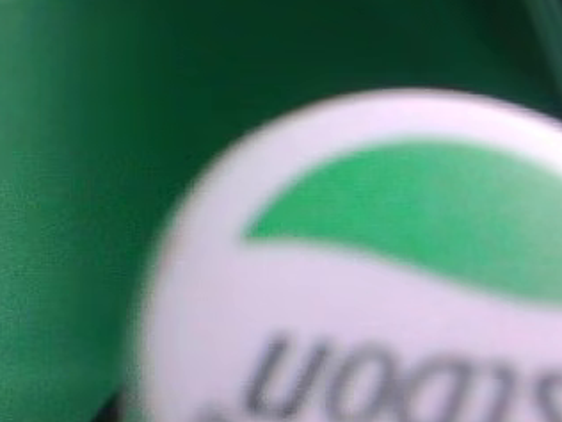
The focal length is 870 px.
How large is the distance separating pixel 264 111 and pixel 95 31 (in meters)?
0.122

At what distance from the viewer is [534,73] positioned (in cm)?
53.0

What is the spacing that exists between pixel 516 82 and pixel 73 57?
10.57 inches

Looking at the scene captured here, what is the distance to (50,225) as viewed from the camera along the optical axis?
18.61 inches

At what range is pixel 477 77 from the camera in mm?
528

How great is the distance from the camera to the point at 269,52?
1.764 feet

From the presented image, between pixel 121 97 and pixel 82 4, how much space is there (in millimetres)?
80

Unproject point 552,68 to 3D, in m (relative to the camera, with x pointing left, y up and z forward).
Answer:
(-0.165, 0.087, 0.532)

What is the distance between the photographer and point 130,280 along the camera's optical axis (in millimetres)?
455

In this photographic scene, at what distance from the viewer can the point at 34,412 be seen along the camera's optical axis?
0.419 metres

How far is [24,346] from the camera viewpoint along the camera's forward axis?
0.436 m

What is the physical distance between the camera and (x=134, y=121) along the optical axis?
509mm

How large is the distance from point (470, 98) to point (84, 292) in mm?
250

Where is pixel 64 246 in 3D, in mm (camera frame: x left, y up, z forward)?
(114, -19, 466)

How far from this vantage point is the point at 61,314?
44.6 cm

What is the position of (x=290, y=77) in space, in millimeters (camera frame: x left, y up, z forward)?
(-6, 81, 527)
